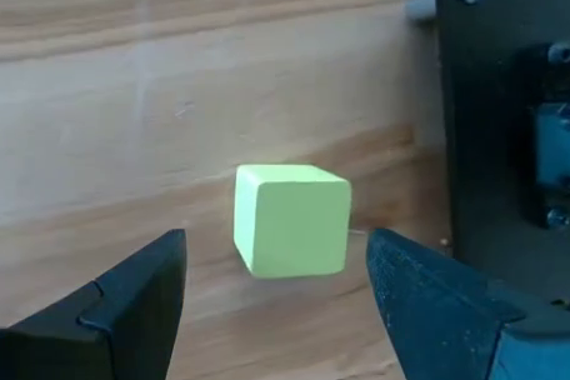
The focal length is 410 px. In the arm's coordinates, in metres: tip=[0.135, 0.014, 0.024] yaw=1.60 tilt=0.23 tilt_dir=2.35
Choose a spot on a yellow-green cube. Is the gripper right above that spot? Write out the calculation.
Yellow-green cube: pixel (291, 220)
Where the gripper would land: (269, 229)
Error right in the picture ~ 0.007 m
Error up in the picture ~ 0.002 m
Picture right, in the arm's axes = (cos(yaw), sin(yaw)) = (cos(1.60), sin(1.60)) = (-0.029, 1.000)
Picture up, in the arm's axes = (-sin(yaw), cos(yaw)) = (-1.000, -0.029)
Move = error right * picture right + error up * picture up = 0.007 * (-0.029, 1.000) + 0.002 * (-1.000, -0.029) = (-0.002, 0.007) m
Target = tip + move = (0.135, 0.014) + (-0.002, 0.007) = (0.133, 0.021) m
Distance to move = sqrt((-0.002)**2 + 0.007**2) = 0.007 m
Lined up (within 0.02 m)? 0.007 < 0.02, so yes
